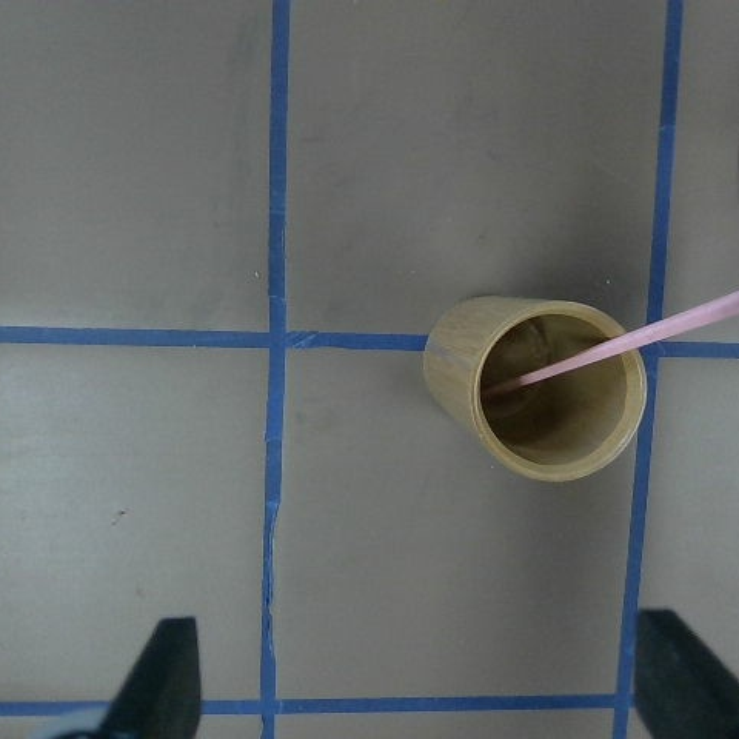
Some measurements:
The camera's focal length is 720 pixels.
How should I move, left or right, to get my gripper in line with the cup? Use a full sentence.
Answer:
To bring the tool in line with the cup, nudge it right.
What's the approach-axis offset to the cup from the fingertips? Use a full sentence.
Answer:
The forward distance from the fingertips along the approach axis to the cup is 0.225 m.
